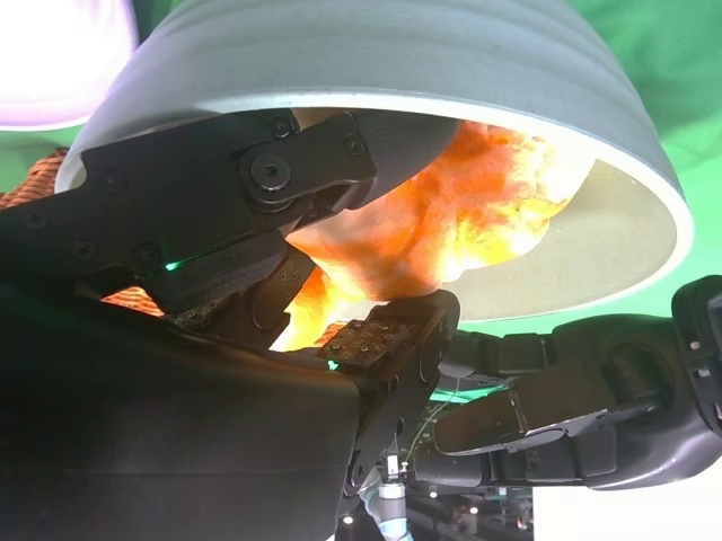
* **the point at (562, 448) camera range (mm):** 234
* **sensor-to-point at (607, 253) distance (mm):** 175
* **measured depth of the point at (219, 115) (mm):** 75
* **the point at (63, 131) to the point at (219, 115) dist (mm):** 231
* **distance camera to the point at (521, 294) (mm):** 221
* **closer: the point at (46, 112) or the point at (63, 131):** point at (46, 112)
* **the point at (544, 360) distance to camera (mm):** 259
